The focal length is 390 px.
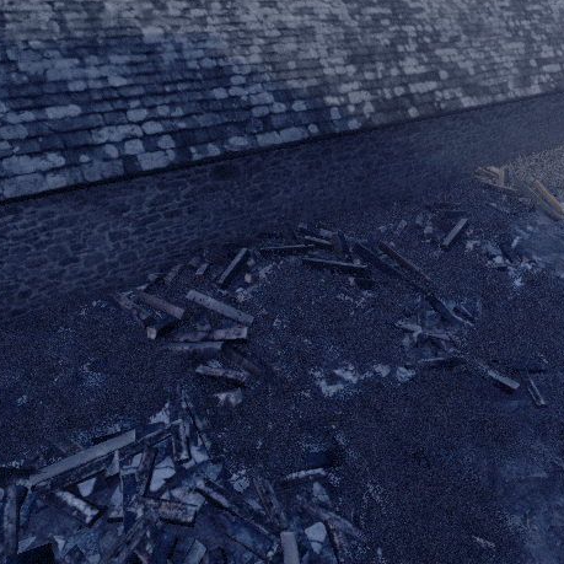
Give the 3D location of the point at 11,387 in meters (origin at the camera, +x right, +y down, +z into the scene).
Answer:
(-4.64, 1.81, 7.13)

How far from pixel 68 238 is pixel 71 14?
4158 mm

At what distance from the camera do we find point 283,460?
19.3 ft

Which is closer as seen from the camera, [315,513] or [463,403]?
[315,513]

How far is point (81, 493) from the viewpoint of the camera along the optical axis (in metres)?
5.83

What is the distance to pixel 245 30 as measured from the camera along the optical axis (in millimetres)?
8647

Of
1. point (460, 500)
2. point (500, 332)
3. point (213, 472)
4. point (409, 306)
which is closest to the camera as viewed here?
point (460, 500)

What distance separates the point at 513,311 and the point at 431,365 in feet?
8.31

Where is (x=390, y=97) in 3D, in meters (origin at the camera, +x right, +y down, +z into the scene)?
(2.83, -4.81, 9.94)

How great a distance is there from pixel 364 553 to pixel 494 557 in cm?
166

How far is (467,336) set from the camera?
771 cm

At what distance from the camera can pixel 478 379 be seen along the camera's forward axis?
7.34m

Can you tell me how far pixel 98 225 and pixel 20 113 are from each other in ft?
7.17

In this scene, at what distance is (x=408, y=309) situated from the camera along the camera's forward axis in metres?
8.33

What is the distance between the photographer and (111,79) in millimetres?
7432

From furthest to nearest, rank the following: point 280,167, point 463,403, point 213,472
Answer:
point 280,167 > point 463,403 > point 213,472

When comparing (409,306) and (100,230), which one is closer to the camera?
(100,230)

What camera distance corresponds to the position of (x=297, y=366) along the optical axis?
279 inches

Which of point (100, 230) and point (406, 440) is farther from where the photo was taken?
point (100, 230)

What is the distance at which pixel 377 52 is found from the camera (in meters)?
10.0

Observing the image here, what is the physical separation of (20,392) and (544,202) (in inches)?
594

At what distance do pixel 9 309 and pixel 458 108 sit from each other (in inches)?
472

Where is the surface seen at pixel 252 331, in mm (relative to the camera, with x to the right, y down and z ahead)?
(-568, 970, 7930)
